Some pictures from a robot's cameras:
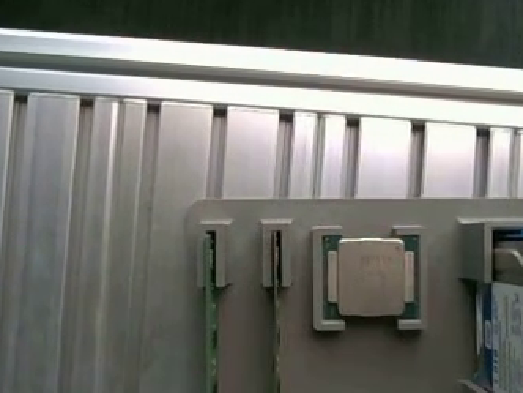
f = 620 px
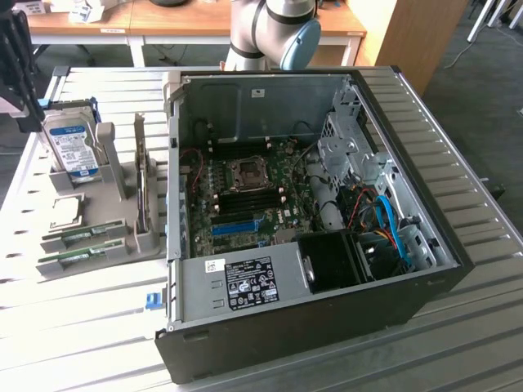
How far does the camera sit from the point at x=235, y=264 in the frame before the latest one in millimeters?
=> 361 mm
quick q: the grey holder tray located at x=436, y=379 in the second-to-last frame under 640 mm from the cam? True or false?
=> true
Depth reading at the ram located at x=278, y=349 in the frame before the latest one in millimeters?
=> 350 mm
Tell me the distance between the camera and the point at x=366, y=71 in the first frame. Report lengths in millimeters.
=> 376 mm
